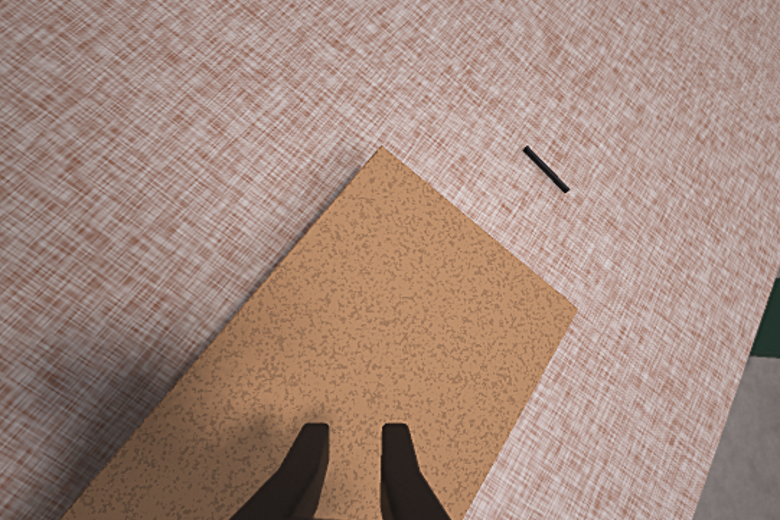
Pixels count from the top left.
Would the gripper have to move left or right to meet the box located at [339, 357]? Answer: left
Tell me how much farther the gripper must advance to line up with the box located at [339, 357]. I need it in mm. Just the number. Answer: 59
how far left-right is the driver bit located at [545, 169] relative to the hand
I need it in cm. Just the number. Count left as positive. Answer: -11.6
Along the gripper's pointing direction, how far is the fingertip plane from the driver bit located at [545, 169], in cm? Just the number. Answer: 14.7
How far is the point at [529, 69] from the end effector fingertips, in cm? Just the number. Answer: 26.8
